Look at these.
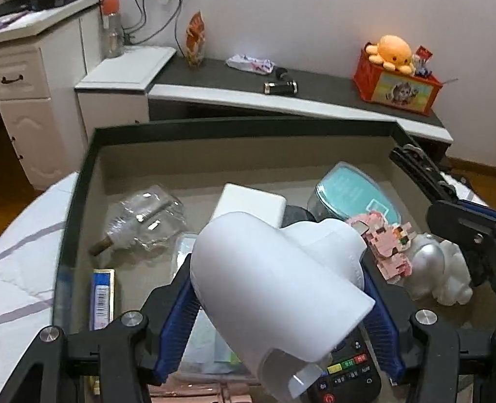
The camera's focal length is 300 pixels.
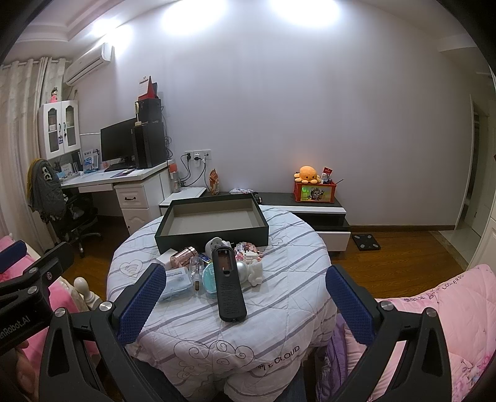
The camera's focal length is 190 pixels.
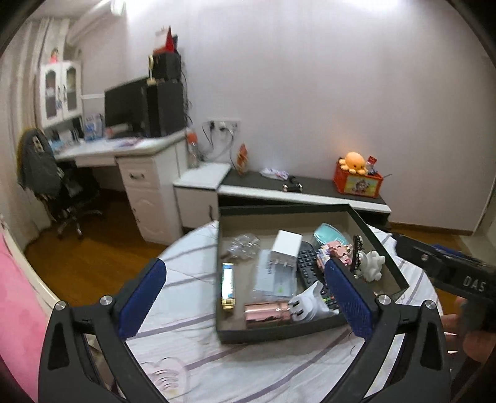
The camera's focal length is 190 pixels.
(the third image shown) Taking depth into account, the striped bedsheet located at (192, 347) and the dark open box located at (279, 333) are 0.109 metres apart.
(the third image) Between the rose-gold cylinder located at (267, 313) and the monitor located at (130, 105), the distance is 1.606 metres.
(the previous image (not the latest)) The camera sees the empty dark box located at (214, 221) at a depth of 0.600 metres.
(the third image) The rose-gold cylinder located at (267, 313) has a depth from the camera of 0.192 metres.
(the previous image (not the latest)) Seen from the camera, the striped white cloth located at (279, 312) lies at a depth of 0.291 metres.
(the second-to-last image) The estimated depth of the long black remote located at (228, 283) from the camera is 0.315 metres.
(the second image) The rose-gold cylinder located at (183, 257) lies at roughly 0.385 metres from the camera.
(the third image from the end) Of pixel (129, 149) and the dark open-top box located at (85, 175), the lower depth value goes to the dark open-top box located at (85, 175).
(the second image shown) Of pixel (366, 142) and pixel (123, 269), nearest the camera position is pixel (123, 269).
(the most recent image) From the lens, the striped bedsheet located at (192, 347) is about 0.182 metres away.
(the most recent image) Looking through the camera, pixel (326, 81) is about 1.013 metres away.
